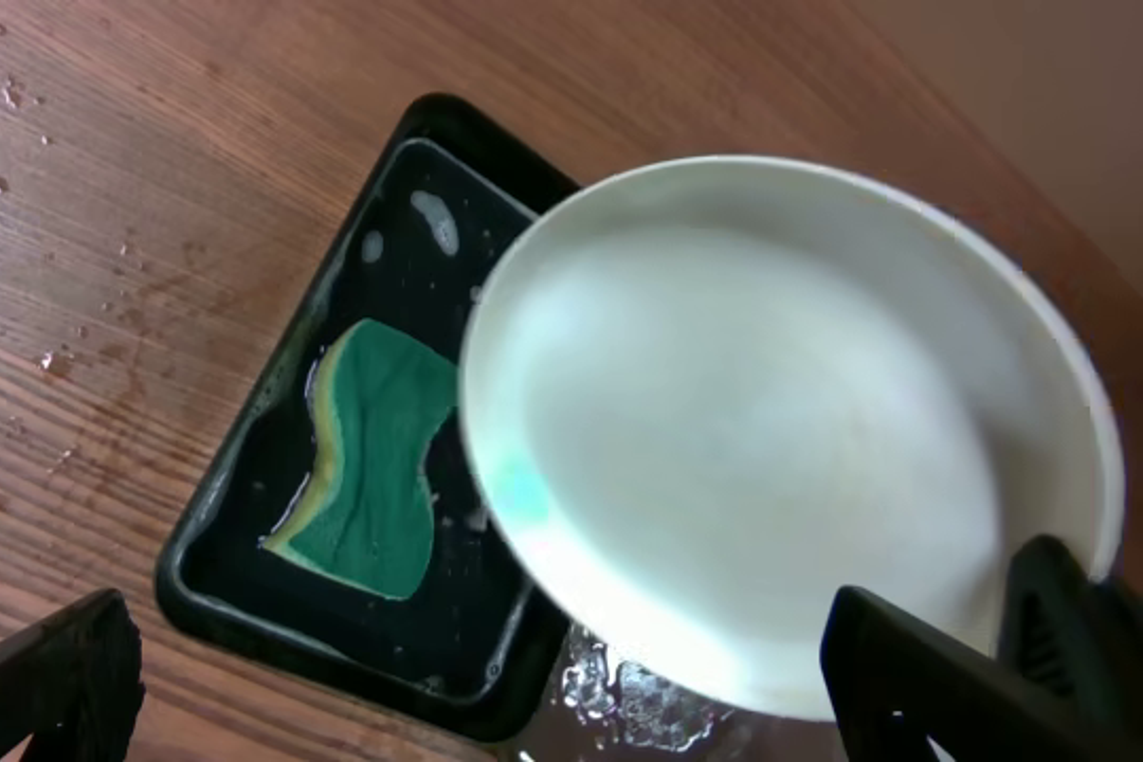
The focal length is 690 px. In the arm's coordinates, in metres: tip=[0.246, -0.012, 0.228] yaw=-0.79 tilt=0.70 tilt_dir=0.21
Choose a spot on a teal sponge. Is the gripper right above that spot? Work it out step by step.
Teal sponge: pixel (369, 458)
Where the gripper would land: (256, 510)
Error right in the picture ≈ 0.047 m
Error up in the picture ≈ 0.024 m
Picture right, in the arm's axes = (cos(yaw), sin(yaw)) = (cos(-0.79), sin(-0.79)) = (0.704, -0.710)
Picture up, in the arm's axes = (-sin(yaw), cos(yaw)) = (0.710, 0.704)
Move = error right × picture right + error up × picture up = 0.047 × (0.704, -0.710) + 0.024 × (0.710, 0.704) = (0.050, -0.016) m
New position = tip + move = (0.246, -0.012) + (0.050, -0.016) = (0.296, -0.028) m
Distance to move = √(0.050² + (-0.016)²) = 0.052 m
Lined up (within 0.02 m)? 0.052 ≥ 0.02, so no
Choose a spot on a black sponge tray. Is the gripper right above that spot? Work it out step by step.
Black sponge tray: pixel (216, 561)
Where the gripper would land: (256, 510)
Error right in the picture ≈ -0.015 m
Error up in the picture ≈ -0.023 m
Picture right, in the arm's axes = (cos(yaw), sin(yaw)) = (cos(-0.79), sin(-0.79)) = (0.704, -0.710)
Picture up, in the arm's axes = (-sin(yaw), cos(yaw)) = (0.710, 0.704)
Move = error right × picture right + error up × picture up = -0.015 × (0.704, -0.710) + (-0.023) × (0.710, 0.704) = (-0.027, -0.006) m
New position = tip + move = (0.246, -0.012) + (-0.027, -0.006) = (0.219, -0.018) m
Distance to move = √((-0.027)² + (-0.006)²) = 0.028 m
Lined up (within 0.02 m)? 0.028 ≥ 0.02, so no
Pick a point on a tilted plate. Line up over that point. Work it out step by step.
Tilted plate: pixel (777, 424)
Where the gripper would land: (256, 510)
Error right in the picture ≈ 0.129 m
Error up in the picture ≈ 0.035 m
Picture right, in the arm's axes = (cos(yaw), sin(yaw)) = (cos(-0.79), sin(-0.79)) = (0.704, -0.710)
Picture up, in the arm's axes = (-sin(yaw), cos(yaw)) = (0.710, 0.704)
Move = error right × picture right + error up × picture up = 0.129 × (0.704, -0.710) + 0.035 × (0.710, 0.704) = (0.116, -0.067) m
New position = tip + move = (0.246, -0.012) + (0.116, -0.067) = (0.362, -0.079) m
Distance to move = √(0.116² + (-0.067)²) = 0.134 m
Already lined up (within 0.02 m)? 0.134 ≥ 0.02, so no
